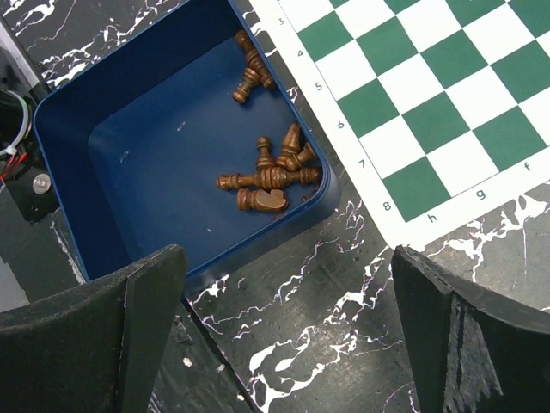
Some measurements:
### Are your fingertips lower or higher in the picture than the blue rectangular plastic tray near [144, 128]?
lower

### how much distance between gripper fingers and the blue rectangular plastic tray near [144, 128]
roughly 24.5 centimeters

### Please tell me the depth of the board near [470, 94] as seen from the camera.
roughly 27.5 centimeters

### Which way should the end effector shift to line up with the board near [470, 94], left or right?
right

